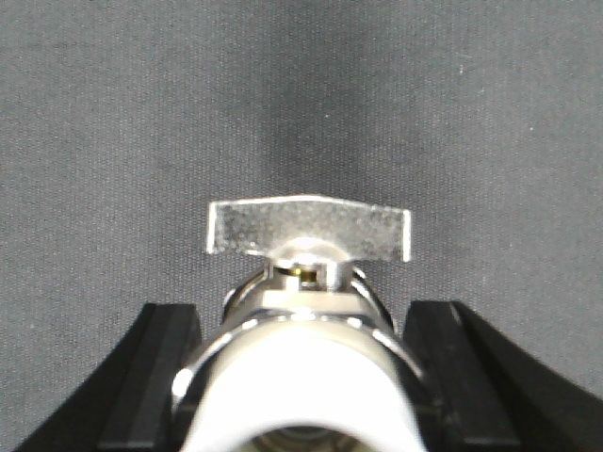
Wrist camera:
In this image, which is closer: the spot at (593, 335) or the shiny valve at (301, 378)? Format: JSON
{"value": "shiny valve at (301, 378)"}
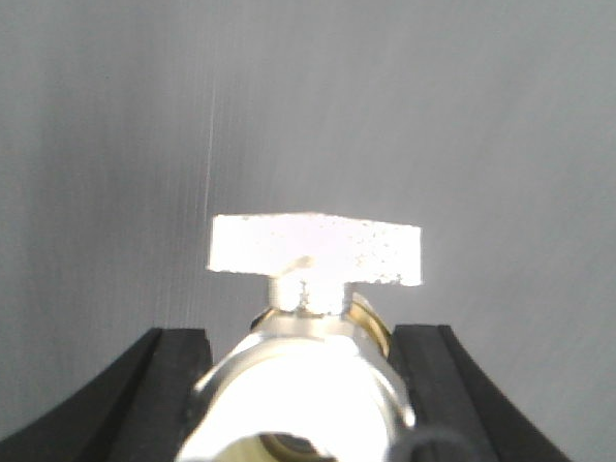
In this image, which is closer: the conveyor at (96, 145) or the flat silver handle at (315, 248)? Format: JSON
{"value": "flat silver handle"}
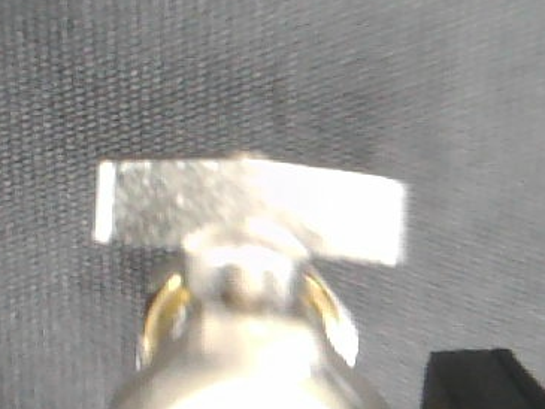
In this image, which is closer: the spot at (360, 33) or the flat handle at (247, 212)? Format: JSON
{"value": "flat handle at (247, 212)"}
